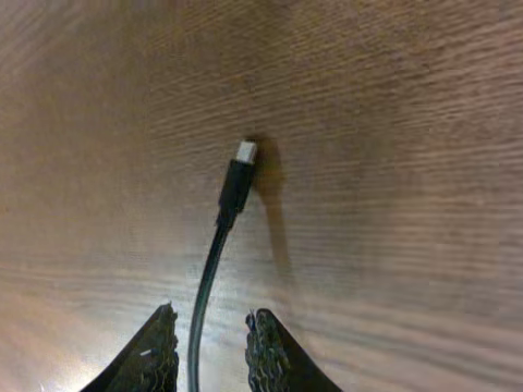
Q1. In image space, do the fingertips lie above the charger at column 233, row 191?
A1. No.

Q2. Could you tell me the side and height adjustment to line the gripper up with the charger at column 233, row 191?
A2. The alignment correction needed for the charger at column 233, row 191 in the gripper frame is 0.006 m to the right and 0.020 m up.

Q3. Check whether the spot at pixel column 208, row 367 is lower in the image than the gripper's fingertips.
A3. Yes.

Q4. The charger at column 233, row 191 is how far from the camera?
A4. As far as I can tell, the charger at column 233, row 191 is 0.127 m from the camera.

